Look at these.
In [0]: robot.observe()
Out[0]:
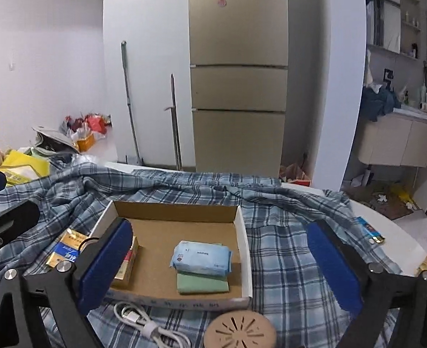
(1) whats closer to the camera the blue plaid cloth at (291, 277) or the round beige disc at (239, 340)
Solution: the round beige disc
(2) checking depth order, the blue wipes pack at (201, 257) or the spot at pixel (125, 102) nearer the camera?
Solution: the blue wipes pack at (201, 257)
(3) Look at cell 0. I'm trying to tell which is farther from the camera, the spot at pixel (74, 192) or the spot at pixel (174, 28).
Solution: the spot at pixel (174, 28)
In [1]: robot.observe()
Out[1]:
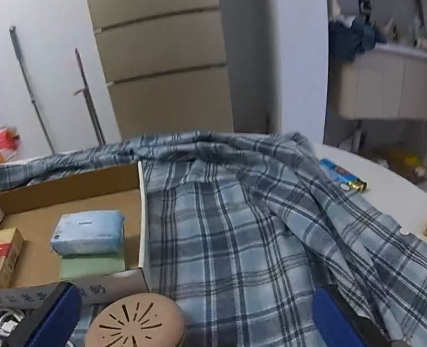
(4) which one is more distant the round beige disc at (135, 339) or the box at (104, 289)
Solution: the box
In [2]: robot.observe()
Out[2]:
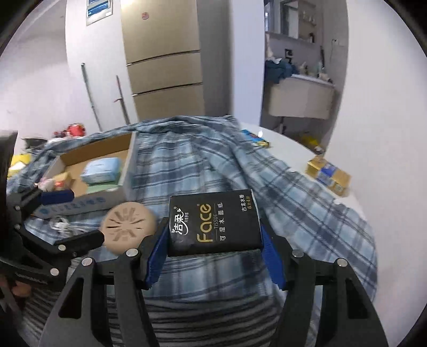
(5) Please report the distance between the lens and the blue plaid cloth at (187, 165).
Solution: 291 mm
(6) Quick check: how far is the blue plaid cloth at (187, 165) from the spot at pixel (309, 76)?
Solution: 1747 mm
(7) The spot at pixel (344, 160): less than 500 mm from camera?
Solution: yes
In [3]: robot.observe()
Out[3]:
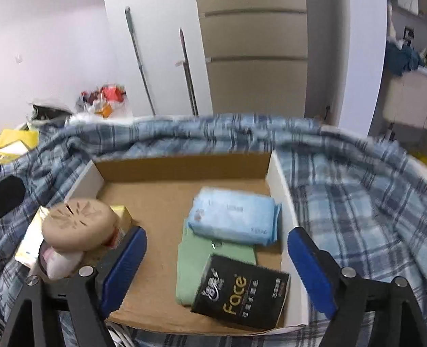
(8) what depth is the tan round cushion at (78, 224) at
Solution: 154 mm
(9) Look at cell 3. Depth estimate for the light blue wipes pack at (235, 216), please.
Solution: 182 mm
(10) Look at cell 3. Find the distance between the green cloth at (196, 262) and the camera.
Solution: 176 mm
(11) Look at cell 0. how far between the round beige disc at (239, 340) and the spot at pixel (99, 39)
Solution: 3912 mm
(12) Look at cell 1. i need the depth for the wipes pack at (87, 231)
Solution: 257 mm
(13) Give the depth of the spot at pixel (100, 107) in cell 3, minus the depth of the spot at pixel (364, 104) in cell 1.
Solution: 1064 mm
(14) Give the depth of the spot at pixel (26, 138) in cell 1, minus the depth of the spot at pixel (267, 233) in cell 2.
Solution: 1631 mm
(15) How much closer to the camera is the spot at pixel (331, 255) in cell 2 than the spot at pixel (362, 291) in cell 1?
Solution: 33 mm
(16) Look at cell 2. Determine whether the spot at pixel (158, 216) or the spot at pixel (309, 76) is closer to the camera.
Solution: the spot at pixel (158, 216)
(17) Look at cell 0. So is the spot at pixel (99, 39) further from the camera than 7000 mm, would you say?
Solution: no
